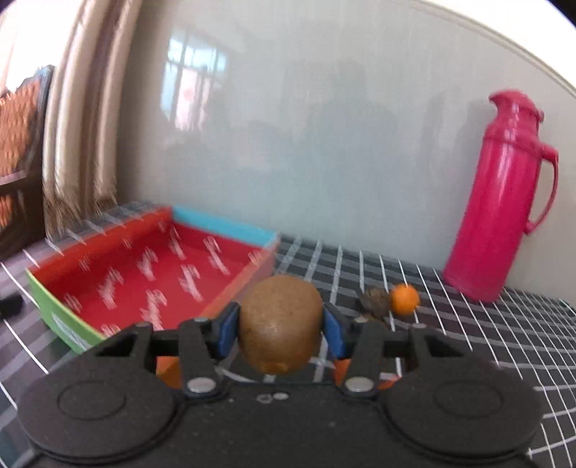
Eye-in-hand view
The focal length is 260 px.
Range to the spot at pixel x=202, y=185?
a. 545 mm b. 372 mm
a.
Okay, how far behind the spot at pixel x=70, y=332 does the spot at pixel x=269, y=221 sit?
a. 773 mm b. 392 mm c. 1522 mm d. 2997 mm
b.
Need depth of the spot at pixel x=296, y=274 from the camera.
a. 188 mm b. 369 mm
b.
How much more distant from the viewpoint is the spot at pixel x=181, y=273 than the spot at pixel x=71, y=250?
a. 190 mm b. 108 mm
b.
